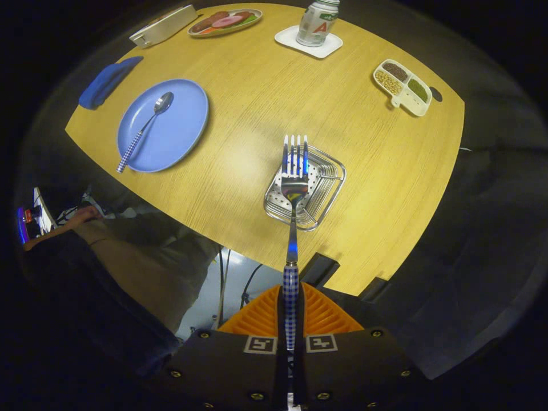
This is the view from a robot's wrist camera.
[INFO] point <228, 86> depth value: 27.1 centimetres
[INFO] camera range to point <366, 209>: 31.0 centimetres
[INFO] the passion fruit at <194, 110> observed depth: No passion fruit visible
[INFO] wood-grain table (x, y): <265, 103>
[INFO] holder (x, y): <321, 194>
